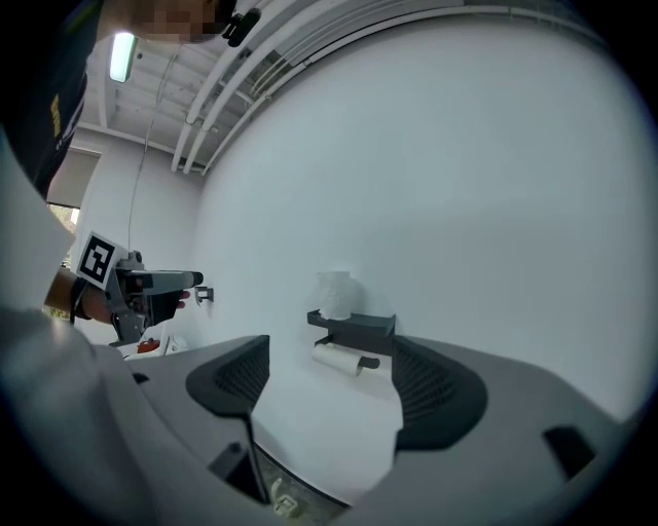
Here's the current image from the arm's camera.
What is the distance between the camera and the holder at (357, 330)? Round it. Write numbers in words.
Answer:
Twenty-five centimetres.
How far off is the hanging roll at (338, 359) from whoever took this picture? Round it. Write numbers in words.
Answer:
Twenty-seven centimetres.
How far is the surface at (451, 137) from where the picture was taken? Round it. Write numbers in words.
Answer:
Twenty-five centimetres.
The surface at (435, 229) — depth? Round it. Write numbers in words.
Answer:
Twenty-seven centimetres.
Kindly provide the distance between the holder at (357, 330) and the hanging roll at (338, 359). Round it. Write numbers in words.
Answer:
Seven centimetres.
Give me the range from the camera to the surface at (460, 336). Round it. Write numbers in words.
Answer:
Twenty-two centimetres.
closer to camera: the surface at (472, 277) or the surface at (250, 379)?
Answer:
The surface at (250, 379).
